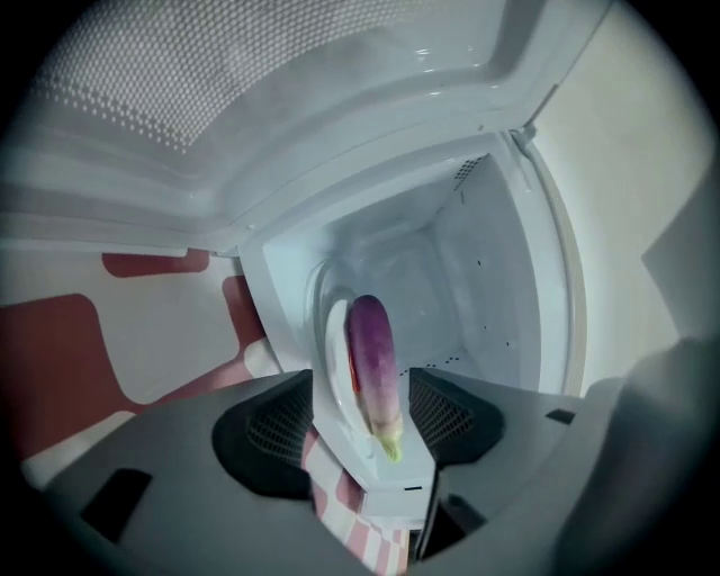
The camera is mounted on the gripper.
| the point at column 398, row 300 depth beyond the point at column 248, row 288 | 8.1 inches. |
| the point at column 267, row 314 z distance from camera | 4.4 inches. |
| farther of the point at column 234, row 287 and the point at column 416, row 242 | The point at column 416, row 242. |
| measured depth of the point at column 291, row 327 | 4.6 inches. |
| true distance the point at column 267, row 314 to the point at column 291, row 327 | 0.8 inches. |
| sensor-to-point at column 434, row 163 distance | 3.6 inches. |
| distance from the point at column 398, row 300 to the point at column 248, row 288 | 10.6 inches. |
